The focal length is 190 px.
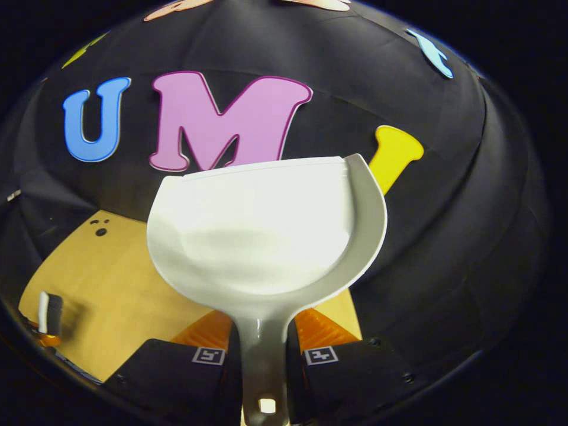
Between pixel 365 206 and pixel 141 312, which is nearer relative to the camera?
pixel 365 206

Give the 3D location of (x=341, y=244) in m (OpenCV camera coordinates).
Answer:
(0.045, 0.027, 0.140)

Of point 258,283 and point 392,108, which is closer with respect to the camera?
point 258,283

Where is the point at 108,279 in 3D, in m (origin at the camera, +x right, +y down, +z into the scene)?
(-0.366, 0.160, 0.243)

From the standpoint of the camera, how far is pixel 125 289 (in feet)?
0.808

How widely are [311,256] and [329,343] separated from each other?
0.249 ft

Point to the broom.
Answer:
(42, 310)

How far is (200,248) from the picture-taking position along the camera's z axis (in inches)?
5.54

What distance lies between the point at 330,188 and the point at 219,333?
14.6 centimetres

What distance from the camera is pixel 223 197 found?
0.156 m

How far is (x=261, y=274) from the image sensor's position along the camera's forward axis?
0.133 metres

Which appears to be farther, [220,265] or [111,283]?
[111,283]

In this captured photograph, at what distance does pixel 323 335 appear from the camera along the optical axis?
79 mm

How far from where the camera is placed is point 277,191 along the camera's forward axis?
0.157m

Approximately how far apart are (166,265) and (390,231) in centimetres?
61.4

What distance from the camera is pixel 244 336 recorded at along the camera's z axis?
0.081 metres

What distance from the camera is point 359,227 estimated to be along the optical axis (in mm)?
139

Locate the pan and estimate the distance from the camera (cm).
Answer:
[257, 231], 14.6 cm

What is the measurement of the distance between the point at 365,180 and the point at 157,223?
0.177 m
